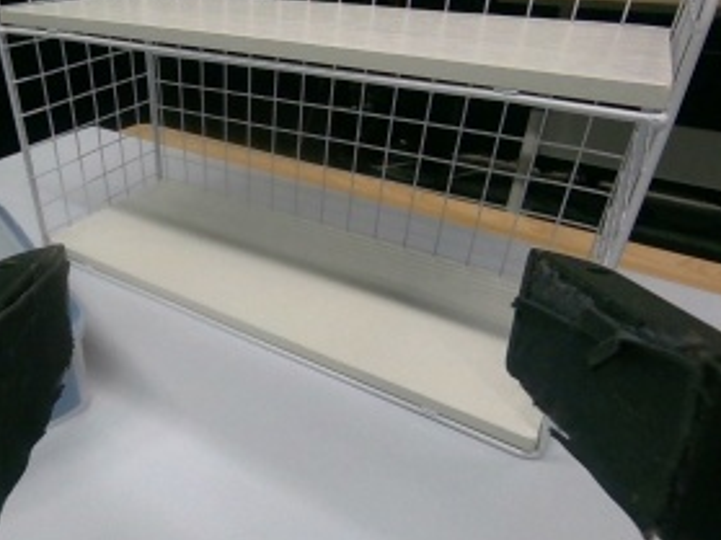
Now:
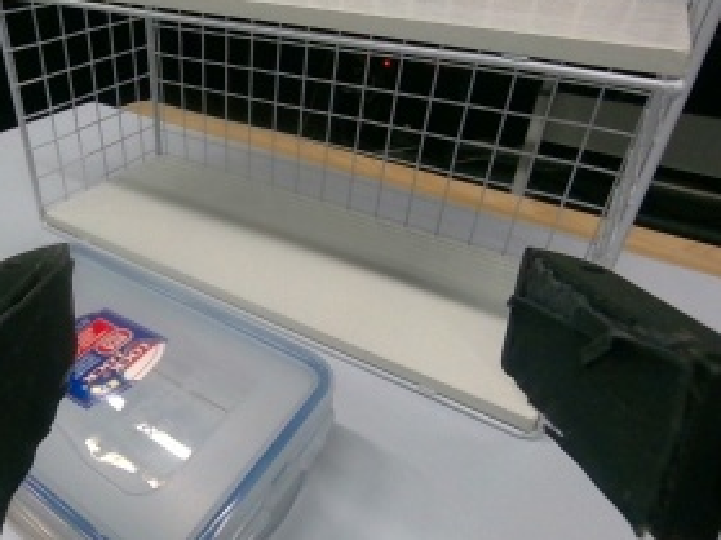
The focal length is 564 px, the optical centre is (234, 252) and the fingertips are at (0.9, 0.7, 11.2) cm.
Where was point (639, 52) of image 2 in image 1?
[624, 87]
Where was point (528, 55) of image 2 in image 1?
[517, 89]
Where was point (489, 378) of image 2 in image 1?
[490, 399]
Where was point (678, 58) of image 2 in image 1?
[661, 92]
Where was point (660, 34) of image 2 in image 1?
[643, 68]
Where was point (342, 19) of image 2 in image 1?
[336, 54]
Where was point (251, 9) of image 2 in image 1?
[249, 44]
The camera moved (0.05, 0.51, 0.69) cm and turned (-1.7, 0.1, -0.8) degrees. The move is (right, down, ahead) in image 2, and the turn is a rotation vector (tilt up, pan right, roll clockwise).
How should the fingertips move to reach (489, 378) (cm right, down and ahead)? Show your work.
In image 1: (490, 399)
Lens distortion: small
Corrected for the turn = (490, 399) rotated by (1.7, -0.1, 0.8) degrees = (485, 385)
Disparity in y = 385 - 378 = 7 px, too small to triangulate
Estimated depth ≈ 31.5 cm
Right of the camera ≈ 14.4 cm
Down from the camera ≈ 7.1 cm
Offset = (right, down, depth) - fingertips = (14.4, 7.1, 31.5) - (0.9, 0.7, 11.2) = (13.5, 6.4, 20.3) cm
Would closing now pinch that exact spot? no
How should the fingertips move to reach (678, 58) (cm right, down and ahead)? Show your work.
In image 1: (661, 92)
Lens distortion: small
Corrected for the turn = (661, 92) rotated by (1.7, -0.1, 0.8) degrees = (666, 80)
Disparity in y = 80 - 58 = 22 px
Pixels from centre = 80 - 252 = -172 px
Depth = (focal length × move down - pixels from centre × move ahead) / disparity = (564 × 0.51 - (-172) × 0.69) / 22 = (287.64 - (-118.68)) / 22 = 406.32 / 22 = 18.5 cm
Right of the camera ≈ 14.7 cm
Down from the camera ≈ -6.5 cm
Offset = (right, down, depth) - fingertips = (14.7, -6.5, 18.5) - (0.9, 0.7, 11.2) = (13.8, -7.2, 7.3) cm
Would closing now pinch that exact spot? no
